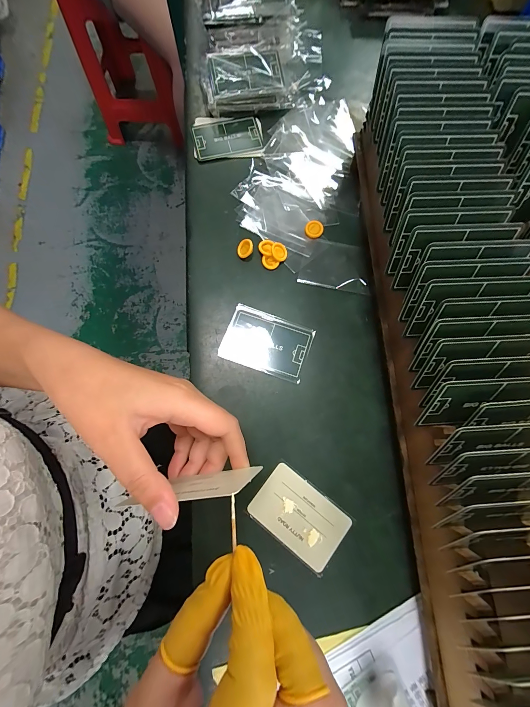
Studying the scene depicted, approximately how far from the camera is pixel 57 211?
119.4cm

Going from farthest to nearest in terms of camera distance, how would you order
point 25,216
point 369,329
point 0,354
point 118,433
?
1. point 25,216
2. point 369,329
3. point 0,354
4. point 118,433

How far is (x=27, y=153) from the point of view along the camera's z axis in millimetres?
1210

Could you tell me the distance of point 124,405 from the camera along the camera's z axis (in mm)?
169

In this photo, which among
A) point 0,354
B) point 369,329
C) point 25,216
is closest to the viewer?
point 0,354

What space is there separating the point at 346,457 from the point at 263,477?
8.2cm

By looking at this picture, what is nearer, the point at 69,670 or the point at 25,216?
the point at 69,670

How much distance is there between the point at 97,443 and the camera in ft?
0.53

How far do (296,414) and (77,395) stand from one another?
0.18 metres

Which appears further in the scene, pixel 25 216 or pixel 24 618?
pixel 25 216

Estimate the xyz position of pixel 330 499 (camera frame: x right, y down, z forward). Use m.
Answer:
(0.061, 0.137, 0.258)

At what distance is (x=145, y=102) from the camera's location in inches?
45.25

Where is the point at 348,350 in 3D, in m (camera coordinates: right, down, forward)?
(0.088, -0.003, 0.290)

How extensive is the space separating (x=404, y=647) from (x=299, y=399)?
221 millimetres

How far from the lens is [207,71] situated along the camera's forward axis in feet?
1.13

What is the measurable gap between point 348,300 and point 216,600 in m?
0.27

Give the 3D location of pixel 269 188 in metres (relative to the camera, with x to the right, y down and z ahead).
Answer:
(0.005, -0.195, 0.325)

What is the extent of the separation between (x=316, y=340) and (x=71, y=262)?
48.86 inches

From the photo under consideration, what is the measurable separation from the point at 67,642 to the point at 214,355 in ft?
1.05

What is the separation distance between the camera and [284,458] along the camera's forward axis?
26.6cm

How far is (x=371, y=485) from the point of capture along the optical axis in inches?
10.34

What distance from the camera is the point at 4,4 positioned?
134.2 centimetres

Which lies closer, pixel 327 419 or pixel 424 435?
pixel 424 435
